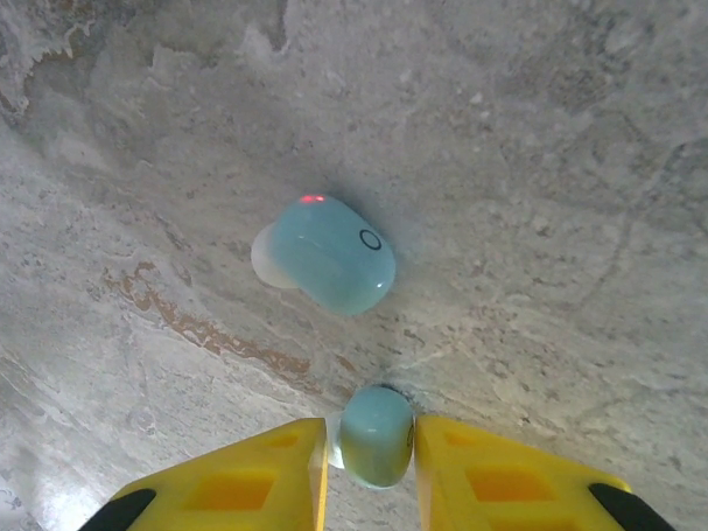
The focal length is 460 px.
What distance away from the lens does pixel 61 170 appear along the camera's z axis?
0.120 m

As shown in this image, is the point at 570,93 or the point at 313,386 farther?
the point at 313,386

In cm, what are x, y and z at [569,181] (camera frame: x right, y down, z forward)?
(2.9, -1.1, 6.0)

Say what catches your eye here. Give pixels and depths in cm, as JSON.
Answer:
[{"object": "teal earbud", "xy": [376, 437], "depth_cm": 8.6}]

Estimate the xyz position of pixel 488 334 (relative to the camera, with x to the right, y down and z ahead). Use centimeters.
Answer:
(2.3, 1.2, 7.7)

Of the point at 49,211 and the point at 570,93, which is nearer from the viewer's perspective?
the point at 570,93

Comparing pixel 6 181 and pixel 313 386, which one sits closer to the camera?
pixel 313 386

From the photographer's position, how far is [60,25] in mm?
96

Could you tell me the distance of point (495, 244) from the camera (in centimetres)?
6.9

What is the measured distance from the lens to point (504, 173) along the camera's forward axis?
6.4 centimetres

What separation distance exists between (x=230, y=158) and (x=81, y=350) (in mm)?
121

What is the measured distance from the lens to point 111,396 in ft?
0.565

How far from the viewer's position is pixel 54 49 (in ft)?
0.328

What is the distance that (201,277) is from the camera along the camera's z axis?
0.110 m

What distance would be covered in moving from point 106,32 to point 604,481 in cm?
11.6

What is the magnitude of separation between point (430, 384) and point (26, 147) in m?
0.122

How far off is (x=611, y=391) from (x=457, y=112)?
4.9 centimetres

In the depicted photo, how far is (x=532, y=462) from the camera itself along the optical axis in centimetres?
6.9
